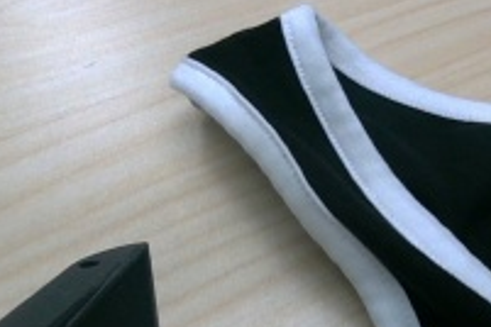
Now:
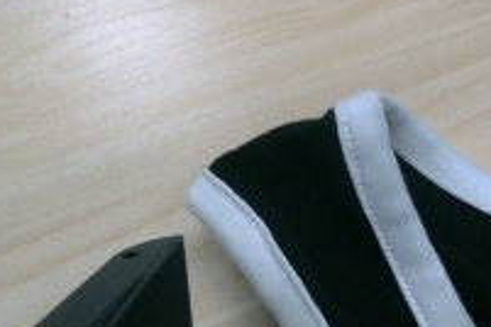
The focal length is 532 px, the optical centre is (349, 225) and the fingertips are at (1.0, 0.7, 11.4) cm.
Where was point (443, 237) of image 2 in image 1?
[365, 110]
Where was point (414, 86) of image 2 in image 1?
[342, 21]
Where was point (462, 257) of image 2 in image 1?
[381, 126]
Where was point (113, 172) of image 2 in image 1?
[109, 77]
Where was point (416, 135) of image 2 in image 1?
[341, 45]
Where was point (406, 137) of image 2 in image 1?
[334, 47]
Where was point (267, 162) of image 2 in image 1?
[232, 54]
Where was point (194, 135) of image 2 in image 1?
[172, 52]
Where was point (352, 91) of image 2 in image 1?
[292, 6]
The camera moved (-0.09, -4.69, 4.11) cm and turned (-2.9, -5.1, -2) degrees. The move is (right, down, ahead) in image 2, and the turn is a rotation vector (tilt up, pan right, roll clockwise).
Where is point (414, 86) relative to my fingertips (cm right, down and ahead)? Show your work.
Match in image 1: (342, 21)
Lens distortion: small
Without the rotation = (342, 21) rotated by (2.9, 5.1, 2) degrees = (398, -11)
Disparity in y = -11 - 86 = -97 px
Pixels from centre = -11 - 225 = -236 px
Depth = (focal length * move down - pixels from centre * move ahead) / disparity = (532 * (-4.69) - (-236) * 4.11) / (-97) = (-2495.08 - (-969.96)) / (-97) = -1525.12 / (-97) = 15.7 cm
Right of the camera = (x - centre x) * depth / focal length = (414 - 349) * 15.7 / 532 = 1.9 cm
Down from the camera = (y - centre y) * depth / focal length = (86 - 225) * 15.7 / 532 = -4.1 cm
From the fingertips = (right, down, depth) - fingertips = (1.9, -4.1, 15.7) - (1.0, 0.7, 11.4) = (0.9, -4.8, 4.3) cm
If I closed now, would that point be between the fingertips? no
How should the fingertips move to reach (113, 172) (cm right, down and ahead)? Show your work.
Match in image 1: (109, 77)
Lens distortion: small
Without the rotation = (109, 77) rotated by (2.9, 5.1, 2) degrees = (166, 46)
Disparity in y = 46 - 172 = -126 px
Pixels from centre = 46 - 225 = -179 px
Depth = (focal length * move down - pixels from centre * move ahead) / disparity = (532 * (-4.69) - (-179) * 4.11) / (-126) = (-2495.08 - (-735.69)) / (-126) = -1759.39 / (-126) = 14.0 cm
Right of the camera = (x - centre x) * depth / focal length = (113 - 349) * 14.0 / 532 = -6.2 cm
Down from the camera = (y - centre y) * depth / focal length = (172 - 225) * 14.0 / 532 = -1.4 cm
From the fingertips = (right, down, depth) - fingertips = (-6.2, -1.4, 14.0) - (1.0, 0.7, 11.4) = (-7.2, -2.1, 2.6) cm
If I closed now, would that point be between the fingertips? no
